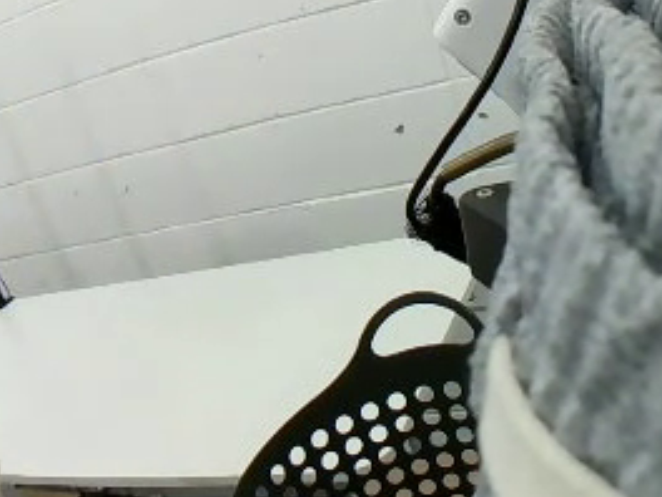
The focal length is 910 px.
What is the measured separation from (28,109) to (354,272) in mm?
1040

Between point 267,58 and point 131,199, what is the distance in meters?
0.49

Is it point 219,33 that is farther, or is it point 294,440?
point 219,33

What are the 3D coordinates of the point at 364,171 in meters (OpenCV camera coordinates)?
(0.066, -0.153, 1.816)

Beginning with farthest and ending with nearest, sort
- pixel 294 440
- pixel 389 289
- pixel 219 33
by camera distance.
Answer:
pixel 219 33
pixel 389 289
pixel 294 440

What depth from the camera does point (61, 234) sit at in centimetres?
214.4

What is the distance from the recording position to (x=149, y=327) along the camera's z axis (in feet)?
4.74

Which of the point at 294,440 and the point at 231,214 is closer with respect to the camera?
the point at 294,440

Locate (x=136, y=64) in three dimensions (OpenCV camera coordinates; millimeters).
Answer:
(-422, -384, 1881)

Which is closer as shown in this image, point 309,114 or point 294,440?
point 294,440

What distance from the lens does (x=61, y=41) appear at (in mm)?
1912

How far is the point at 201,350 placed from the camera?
130.7 centimetres

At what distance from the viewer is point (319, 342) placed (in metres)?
1.21

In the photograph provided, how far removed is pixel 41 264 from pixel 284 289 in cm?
103.8

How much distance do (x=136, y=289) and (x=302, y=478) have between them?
100.2cm

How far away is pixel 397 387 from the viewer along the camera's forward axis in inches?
28.27

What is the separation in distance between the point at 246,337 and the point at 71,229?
0.99m

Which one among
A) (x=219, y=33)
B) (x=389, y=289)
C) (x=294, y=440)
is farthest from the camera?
(x=219, y=33)

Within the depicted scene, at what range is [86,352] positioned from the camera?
143.8cm

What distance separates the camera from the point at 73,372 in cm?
138.8

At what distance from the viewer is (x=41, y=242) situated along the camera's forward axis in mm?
2175

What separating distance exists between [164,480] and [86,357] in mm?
432

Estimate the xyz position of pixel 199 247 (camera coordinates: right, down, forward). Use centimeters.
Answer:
(-29.9, -0.2, 203.5)
